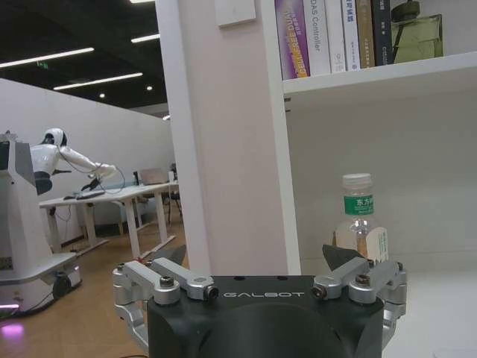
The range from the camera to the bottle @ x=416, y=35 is forty-seven centimetres.
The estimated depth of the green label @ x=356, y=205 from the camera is forty-two centimetres.
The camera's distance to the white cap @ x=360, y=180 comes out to forty-two centimetres.
